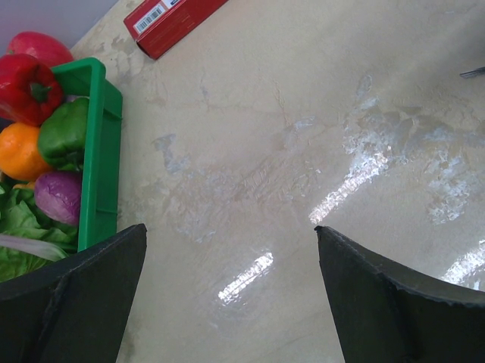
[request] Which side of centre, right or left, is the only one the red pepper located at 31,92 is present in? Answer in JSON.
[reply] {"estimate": "left"}
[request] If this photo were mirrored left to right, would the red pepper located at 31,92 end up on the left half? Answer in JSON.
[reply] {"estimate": "no"}
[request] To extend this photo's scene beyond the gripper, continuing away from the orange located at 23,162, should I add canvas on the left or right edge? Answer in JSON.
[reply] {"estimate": "right"}
